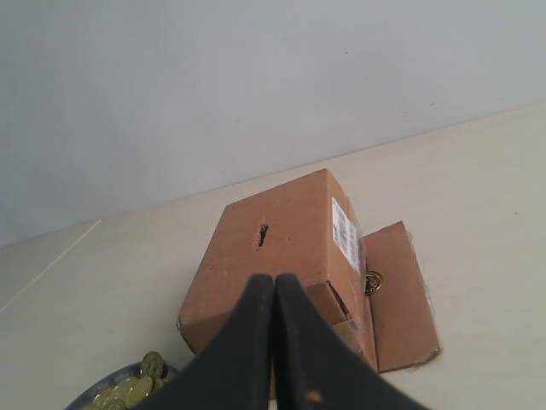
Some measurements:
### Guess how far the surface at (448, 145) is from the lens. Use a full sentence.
From the viewpoint of this photo, the surface at (448, 145) is 0.586 m away.

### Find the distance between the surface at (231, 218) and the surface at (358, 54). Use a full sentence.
The actual distance between the surface at (231, 218) and the surface at (358, 54) is close to 0.312 m.

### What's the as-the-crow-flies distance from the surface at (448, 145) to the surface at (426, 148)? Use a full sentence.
The direct distance between the surface at (448, 145) and the surface at (426, 148) works out to 0.031 m.

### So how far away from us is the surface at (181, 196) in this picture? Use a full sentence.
The camera is separated from the surface at (181, 196) by 0.888 m.

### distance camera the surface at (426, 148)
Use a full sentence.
The surface at (426, 148) is at a depth of 0.607 m.

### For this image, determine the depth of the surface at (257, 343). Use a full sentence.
The camera's distance to the surface at (257, 343) comes out to 0.080 m.

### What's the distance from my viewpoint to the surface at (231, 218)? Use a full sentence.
From where the picture was taken, the surface at (231, 218) is about 0.459 m away.

